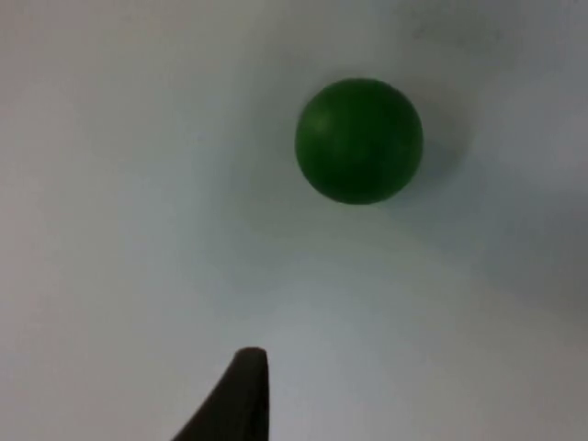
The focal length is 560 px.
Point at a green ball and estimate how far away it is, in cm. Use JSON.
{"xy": [360, 128], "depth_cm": 18.7}
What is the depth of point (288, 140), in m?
0.226
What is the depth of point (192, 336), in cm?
23.1
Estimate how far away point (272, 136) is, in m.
0.226
